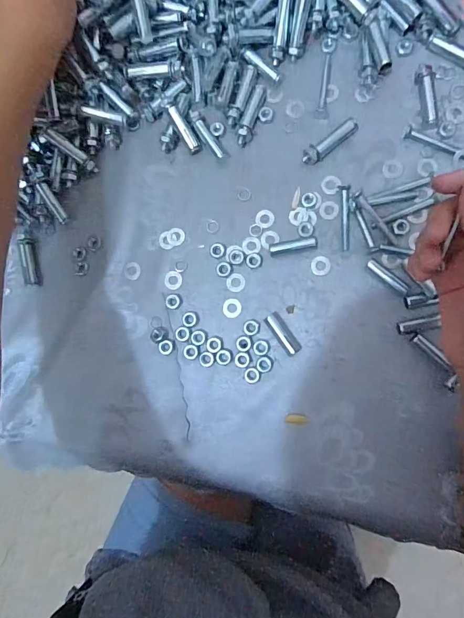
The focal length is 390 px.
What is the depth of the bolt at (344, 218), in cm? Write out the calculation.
Endpoints: (344, 185), (347, 251)
Actual size: about 5.6 cm
Apparent size = sqrt((347 - 344)^2 + (251 - 185)^2) = 66 px
Distance = focal length * actual size / apparent size = 390 * 5.6 / 66 = 33.1 cm
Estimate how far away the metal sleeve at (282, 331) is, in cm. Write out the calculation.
Endpoints: (269, 315), (296, 353)
Actual size: about 4.0 cm
Apparent size = sqrt((296 - 269)^2 + (353 - 315)^2) = 47 px
Distance = focal length * actual size / apparent size = 390 * 4.0 / 47 = 33.2 cm
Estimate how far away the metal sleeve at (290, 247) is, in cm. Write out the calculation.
Endpoints: (268, 251), (317, 242)
Actual size: about 4.2 cm
Apparent size = sqrt((317 - 268)^2 + (251 - 242)^2) = 50 px
Distance = focal length * actual size / apparent size = 390 * 4.2 / 50 = 32.8 cm
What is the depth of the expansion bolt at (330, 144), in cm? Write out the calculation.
Endpoints: (302, 162), (358, 124)
Actual size: about 5.8 cm
Apparent size = sqrt((358 - 302)^2 + (162 - 124)^2) = 68 px
Distance = focal length * actual size / apparent size = 390 * 5.8 / 68 = 33.3 cm
